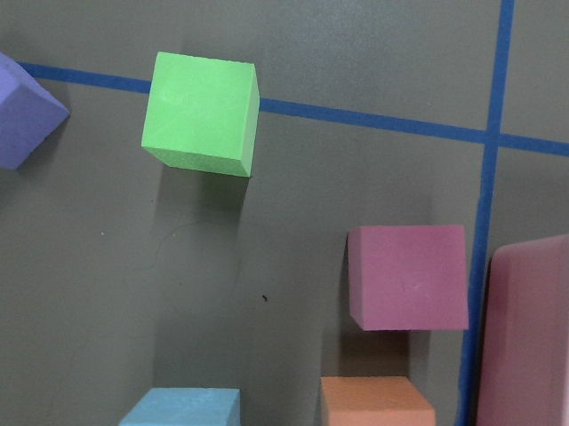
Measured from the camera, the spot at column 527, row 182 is 30 cm away.
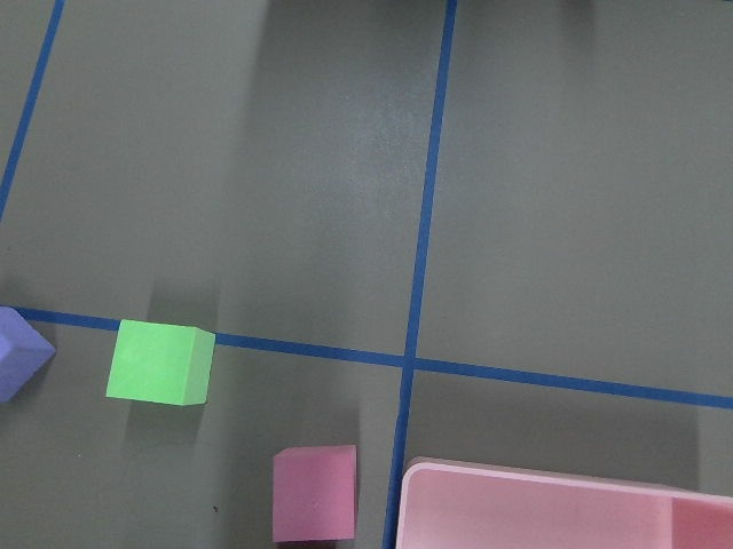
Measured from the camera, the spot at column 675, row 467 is 44 cm away.
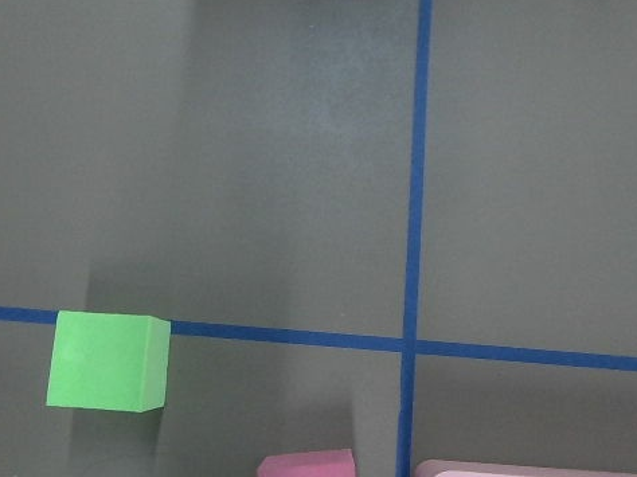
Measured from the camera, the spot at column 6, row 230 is 47 cm away.
